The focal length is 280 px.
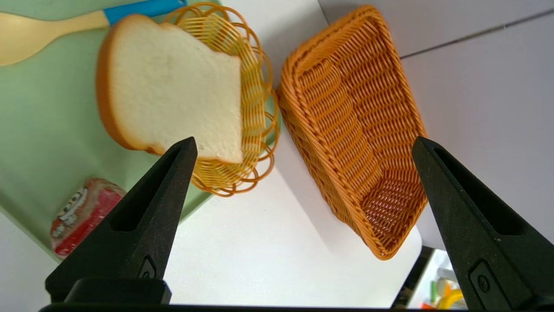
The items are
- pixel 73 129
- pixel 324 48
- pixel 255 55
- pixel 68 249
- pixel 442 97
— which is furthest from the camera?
pixel 442 97

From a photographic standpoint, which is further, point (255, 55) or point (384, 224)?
point (384, 224)

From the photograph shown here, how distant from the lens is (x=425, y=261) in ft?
3.681

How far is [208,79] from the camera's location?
251 mm

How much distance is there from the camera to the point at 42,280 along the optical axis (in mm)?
227

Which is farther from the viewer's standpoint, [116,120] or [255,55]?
[255,55]

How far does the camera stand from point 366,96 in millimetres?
425

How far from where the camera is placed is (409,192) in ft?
1.436

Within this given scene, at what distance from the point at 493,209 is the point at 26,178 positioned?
0.981ft

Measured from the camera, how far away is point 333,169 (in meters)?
0.310

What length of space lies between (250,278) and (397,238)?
0.205m

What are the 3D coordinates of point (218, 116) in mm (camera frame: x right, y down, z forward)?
(-56, -40, 259)

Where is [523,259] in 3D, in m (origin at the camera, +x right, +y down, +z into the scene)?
(0.061, 0.025, 0.070)

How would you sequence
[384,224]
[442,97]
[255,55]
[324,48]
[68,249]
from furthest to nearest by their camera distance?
[384,224], [442,97], [324,48], [255,55], [68,249]

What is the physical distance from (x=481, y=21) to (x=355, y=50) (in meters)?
0.144

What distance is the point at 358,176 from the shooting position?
17.54 inches

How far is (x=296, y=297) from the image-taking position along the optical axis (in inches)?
15.20

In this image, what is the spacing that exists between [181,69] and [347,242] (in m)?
0.359

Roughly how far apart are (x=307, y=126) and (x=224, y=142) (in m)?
0.084

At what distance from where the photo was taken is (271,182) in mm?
365

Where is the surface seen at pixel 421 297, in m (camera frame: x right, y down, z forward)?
(0.537, 0.516, 1.053)

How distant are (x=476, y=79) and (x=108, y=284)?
407 mm

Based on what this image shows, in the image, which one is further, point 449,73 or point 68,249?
point 449,73
